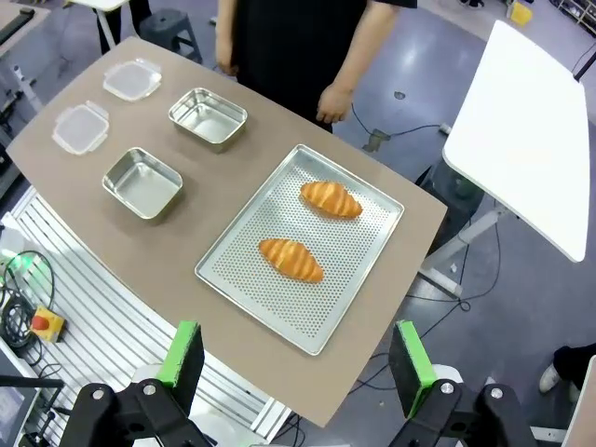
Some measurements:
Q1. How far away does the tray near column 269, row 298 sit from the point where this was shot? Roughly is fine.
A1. 68 centimetres

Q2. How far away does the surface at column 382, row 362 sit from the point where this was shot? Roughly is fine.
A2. 151 centimetres

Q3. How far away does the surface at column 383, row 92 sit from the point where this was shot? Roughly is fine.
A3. 217 centimetres

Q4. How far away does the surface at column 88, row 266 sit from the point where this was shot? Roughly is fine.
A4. 79 centimetres

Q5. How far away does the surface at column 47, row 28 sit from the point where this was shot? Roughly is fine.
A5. 234 centimetres

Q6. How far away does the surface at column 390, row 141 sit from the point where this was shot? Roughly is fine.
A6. 202 centimetres

